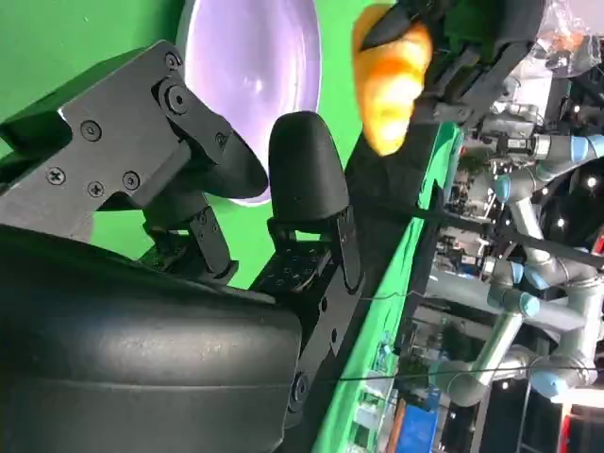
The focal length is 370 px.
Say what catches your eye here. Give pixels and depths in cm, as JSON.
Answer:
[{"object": "held bread", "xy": [390, 81], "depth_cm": 21.9}, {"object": "plate", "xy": [256, 89], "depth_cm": 30.5}]

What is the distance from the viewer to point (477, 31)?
223 mm

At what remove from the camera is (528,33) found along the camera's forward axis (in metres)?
0.217

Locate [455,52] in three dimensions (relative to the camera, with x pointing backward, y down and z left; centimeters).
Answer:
(-23.8, -11.6, -9.9)

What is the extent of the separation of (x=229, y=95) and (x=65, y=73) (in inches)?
4.73

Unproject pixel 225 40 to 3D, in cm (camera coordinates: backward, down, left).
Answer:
(-25.8, -13.4, 5.4)

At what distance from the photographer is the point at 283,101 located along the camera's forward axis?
1.127 feet

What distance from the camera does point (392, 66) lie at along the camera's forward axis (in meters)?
0.218

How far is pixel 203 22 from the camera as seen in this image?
0.234 m

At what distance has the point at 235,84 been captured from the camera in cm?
28.0

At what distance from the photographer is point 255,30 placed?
0.284 m

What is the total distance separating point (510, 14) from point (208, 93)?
0.192m

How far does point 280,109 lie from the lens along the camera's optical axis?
0.344 m

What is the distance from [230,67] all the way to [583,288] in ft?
3.985
